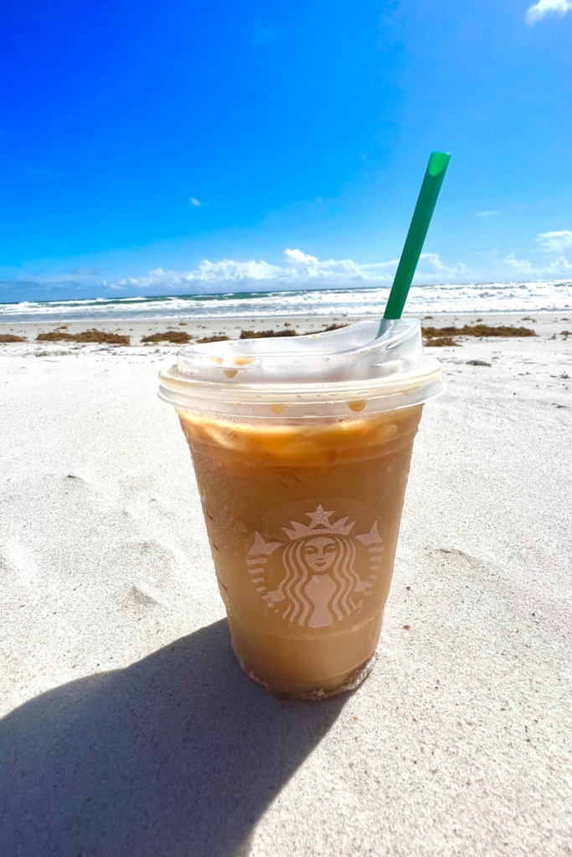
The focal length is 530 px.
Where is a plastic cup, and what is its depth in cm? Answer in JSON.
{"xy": [304, 490], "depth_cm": 18.3}
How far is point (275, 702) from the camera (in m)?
0.223
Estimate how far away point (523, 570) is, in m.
0.293
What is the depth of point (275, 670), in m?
0.223
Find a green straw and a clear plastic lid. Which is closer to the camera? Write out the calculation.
Green straw: pixel (415, 238), depth ~ 20.3 cm
Clear plastic lid: pixel (306, 372), depth ~ 18.1 cm
Compare the depths: 18.1 < 20.3
Closer: clear plastic lid
